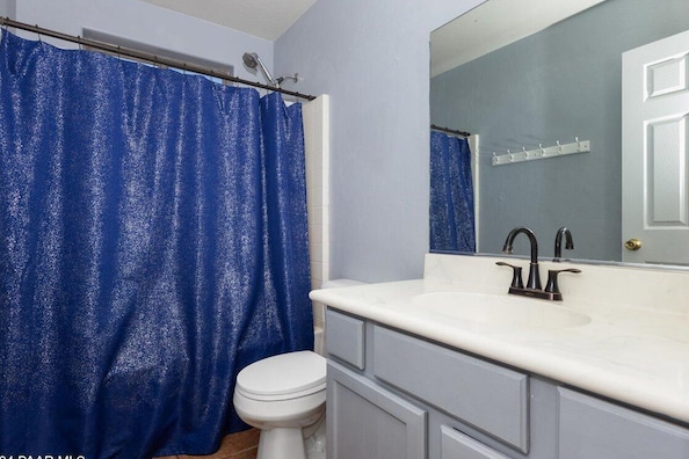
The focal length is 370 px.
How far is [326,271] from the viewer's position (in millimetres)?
2062

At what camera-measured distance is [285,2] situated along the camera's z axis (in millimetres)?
2164

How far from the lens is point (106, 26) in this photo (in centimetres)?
205

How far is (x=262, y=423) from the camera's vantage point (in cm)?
141

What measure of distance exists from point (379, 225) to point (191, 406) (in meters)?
1.25

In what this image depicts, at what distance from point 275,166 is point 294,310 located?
779 millimetres

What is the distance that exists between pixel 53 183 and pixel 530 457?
1.81 m

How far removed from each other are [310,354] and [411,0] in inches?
63.4

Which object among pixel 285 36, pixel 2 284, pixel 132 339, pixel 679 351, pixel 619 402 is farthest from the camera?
pixel 285 36

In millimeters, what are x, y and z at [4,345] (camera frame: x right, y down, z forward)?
(-1283, 439, 1389)

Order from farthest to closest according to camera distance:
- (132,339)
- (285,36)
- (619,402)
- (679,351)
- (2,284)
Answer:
(285,36) > (132,339) > (2,284) > (679,351) > (619,402)

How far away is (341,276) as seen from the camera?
1981mm

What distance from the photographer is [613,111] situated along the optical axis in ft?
3.42

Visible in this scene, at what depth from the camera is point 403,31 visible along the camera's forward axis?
5.29ft

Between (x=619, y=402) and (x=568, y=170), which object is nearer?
(x=619, y=402)

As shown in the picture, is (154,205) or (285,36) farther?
(285,36)

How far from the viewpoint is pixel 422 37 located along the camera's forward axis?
1.53m

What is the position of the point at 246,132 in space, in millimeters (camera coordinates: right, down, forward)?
(-511, -503, 1950)

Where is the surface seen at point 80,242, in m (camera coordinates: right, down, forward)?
(-1.10, 0.06, 1.55)

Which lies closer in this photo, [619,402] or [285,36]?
[619,402]

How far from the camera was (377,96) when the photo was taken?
5.69 ft

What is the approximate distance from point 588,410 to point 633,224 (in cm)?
65

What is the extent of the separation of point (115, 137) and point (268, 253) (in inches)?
34.6
